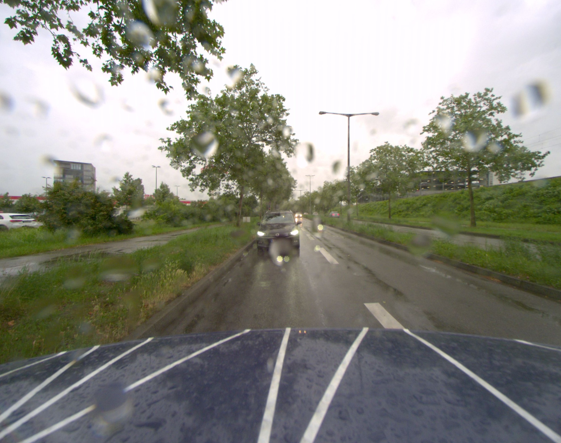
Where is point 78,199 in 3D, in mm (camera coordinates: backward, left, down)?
(-13087, 11157, -1220)

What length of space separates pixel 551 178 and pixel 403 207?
2739 centimetres

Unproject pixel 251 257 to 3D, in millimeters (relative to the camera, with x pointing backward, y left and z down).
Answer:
(-8680, 1078, 1347)

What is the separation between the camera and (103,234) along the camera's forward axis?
1425cm

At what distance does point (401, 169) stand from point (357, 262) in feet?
107

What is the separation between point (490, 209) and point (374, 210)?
151ft

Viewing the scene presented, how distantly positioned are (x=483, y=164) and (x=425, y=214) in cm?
2782

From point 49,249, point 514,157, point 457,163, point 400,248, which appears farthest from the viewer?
point 457,163

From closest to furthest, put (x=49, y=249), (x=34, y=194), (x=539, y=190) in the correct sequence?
(x=49, y=249) → (x=539, y=190) → (x=34, y=194)

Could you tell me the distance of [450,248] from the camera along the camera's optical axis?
8.36 metres

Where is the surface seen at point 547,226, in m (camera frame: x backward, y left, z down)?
(-19.63, -23.86, 0.45)

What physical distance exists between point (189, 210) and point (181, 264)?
2232 cm

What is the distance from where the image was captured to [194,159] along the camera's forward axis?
16.6 m

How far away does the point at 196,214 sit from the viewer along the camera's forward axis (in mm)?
27164

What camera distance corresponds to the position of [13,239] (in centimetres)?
1058

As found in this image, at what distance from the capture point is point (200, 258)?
284 inches

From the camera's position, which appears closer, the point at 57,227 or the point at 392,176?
the point at 57,227

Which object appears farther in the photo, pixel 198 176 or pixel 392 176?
pixel 392 176

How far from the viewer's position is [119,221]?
49.6 feet

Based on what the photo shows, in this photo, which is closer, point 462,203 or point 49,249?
point 49,249

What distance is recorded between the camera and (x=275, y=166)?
3186 centimetres

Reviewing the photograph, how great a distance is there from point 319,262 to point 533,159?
18.4 meters

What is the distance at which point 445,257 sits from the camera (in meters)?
6.45
